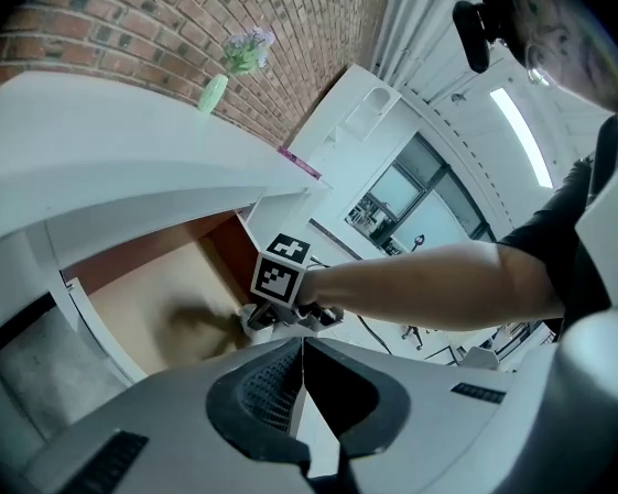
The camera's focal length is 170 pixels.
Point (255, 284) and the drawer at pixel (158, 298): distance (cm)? 16.6
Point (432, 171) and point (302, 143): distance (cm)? 286.7
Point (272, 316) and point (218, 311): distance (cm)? 12.0
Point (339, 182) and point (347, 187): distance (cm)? 17.0
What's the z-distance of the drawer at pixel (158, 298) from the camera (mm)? 197
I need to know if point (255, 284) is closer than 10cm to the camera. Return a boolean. False
